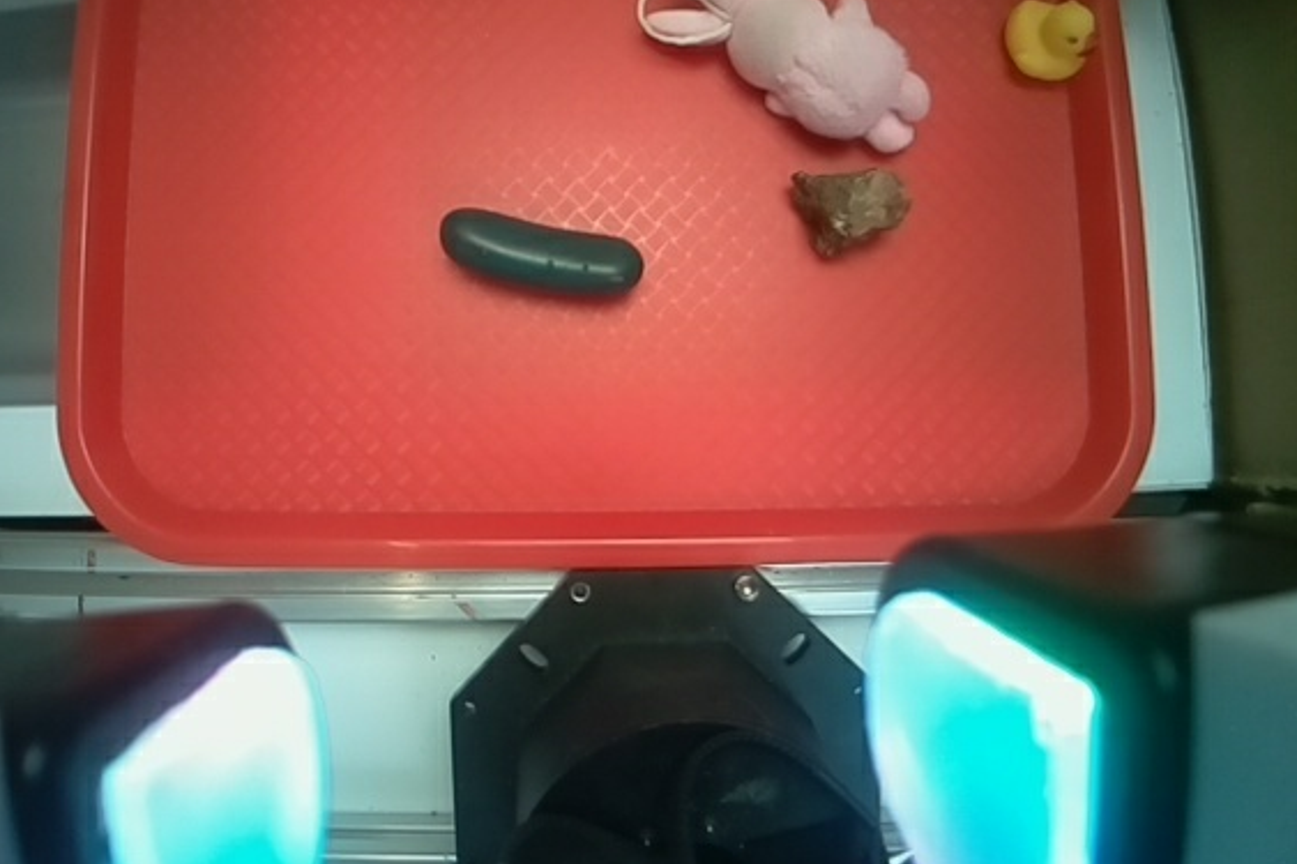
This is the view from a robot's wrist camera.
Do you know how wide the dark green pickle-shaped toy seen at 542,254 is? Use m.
Something like 0.023 meters.
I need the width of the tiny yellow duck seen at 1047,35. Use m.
My estimate is 0.032 meters.
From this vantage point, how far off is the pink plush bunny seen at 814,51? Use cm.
Somewhere near 26.7 centimeters.
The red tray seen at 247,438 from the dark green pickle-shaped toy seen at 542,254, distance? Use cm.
It comes to 13.2 centimeters.
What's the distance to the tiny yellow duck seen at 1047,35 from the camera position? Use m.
It's roughly 0.282 meters from the lens.
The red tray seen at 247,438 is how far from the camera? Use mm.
It's 285 millimeters away.
